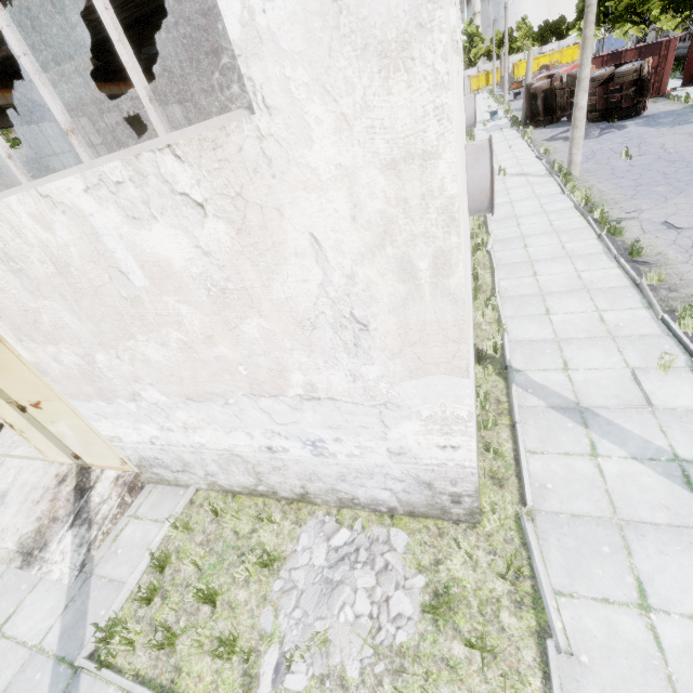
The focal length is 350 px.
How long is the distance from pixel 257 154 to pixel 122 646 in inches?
259

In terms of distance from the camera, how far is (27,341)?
5.01 m

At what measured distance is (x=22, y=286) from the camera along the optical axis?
4.25 m

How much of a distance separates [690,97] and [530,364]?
25607mm

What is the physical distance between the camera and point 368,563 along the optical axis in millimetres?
4934

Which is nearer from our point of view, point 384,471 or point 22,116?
point 384,471

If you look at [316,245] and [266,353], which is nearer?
[316,245]

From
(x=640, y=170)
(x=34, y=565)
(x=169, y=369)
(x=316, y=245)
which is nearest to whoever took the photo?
(x=316, y=245)

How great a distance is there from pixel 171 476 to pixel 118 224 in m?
5.21

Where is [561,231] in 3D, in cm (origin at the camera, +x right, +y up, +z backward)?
(720, 386, -1161)

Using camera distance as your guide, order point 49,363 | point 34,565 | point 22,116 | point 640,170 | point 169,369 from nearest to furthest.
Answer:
point 169,369 → point 49,363 → point 34,565 → point 640,170 → point 22,116

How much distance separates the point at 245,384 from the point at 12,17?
16.0 meters

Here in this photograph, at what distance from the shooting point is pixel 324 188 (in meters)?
2.60

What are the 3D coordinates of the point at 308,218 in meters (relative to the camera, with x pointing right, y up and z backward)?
(-0.31, 1.03, -2.77)

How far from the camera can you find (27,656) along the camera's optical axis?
202 inches

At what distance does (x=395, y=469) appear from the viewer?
4.64 m

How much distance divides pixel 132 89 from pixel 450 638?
78.5 ft

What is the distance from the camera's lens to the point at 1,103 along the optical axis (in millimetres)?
12305

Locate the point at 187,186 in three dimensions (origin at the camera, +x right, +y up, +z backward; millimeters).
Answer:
(-1314, 1323, -2871)

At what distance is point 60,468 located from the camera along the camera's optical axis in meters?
7.79

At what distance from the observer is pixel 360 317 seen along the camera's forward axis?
325cm

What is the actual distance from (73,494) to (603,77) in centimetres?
3170

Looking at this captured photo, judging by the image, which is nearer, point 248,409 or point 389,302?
point 389,302
